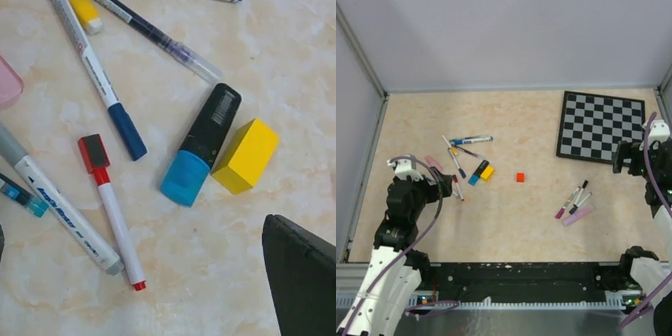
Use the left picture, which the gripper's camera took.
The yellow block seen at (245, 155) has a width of 30 mm.
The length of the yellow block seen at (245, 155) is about 56 mm.
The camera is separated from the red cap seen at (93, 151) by 285 mm.
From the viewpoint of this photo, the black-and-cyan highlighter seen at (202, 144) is 312 mm away.
